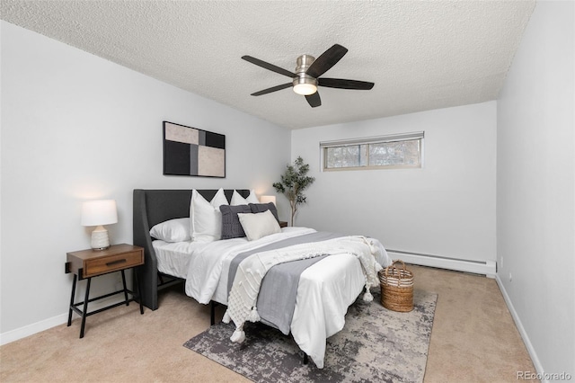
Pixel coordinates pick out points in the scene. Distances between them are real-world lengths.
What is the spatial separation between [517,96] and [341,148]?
2.95 meters

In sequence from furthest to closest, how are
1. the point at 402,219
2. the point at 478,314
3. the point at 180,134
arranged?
the point at 402,219 > the point at 180,134 > the point at 478,314

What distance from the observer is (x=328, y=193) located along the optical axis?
5.20m

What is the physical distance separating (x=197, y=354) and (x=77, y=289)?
1.46 metres

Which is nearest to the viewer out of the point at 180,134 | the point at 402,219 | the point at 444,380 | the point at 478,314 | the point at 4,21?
the point at 444,380

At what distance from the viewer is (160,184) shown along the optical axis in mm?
3203

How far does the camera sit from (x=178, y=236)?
109 inches

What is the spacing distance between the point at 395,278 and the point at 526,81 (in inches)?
79.9

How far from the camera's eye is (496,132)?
370 cm

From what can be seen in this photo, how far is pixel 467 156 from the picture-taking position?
3.95m

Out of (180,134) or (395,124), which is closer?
(180,134)

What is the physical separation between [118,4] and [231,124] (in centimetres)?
234

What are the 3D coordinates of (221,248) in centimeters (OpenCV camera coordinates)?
(-61, 53, 242)

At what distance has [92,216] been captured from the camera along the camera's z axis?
2.31 m

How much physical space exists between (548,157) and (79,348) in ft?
11.5

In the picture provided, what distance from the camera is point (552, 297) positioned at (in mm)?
1490

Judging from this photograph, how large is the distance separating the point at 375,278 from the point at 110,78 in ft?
11.1

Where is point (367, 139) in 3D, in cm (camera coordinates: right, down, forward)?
(147, -95, 479)

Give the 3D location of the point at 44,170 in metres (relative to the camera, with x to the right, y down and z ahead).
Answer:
(-2.11, -0.18, 2.27)

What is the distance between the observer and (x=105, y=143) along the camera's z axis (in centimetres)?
267

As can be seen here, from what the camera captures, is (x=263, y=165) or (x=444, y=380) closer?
(x=444, y=380)

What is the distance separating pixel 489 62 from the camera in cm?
263

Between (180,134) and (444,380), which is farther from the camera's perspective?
(180,134)
